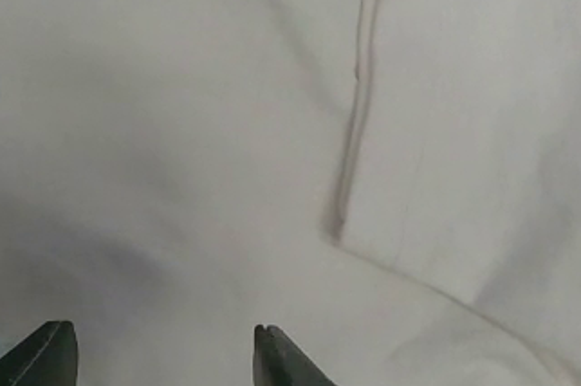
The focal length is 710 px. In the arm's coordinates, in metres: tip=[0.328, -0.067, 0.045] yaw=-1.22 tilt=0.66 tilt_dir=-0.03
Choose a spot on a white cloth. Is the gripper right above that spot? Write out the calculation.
White cloth: pixel (47, 73)
Where the gripper would land: (129, 287)
Offset right in the picture ~ -0.017 m
Offset up in the picture ~ 0.054 m
Picture right, in the arm's axes = (cos(yaw), sin(yaw)) = (cos(-1.22), sin(-1.22)) = (0.344, -0.939)
Picture up, in the arm's axes = (-sin(yaw), cos(yaw)) = (0.939, 0.344)
Move = offset right * picture right + offset up * picture up = -0.017 * (0.344, -0.939) + 0.054 * (0.939, 0.344) = (0.045, 0.035) m
New position = tip + move = (0.328, -0.067) + (0.045, 0.035) = (0.373, -0.032) m
Length of the move = sqrt(0.045**2 + 0.035**2) = 0.057 m
Lined up (within 0.02 m)? 0.057 >= 0.02, so no
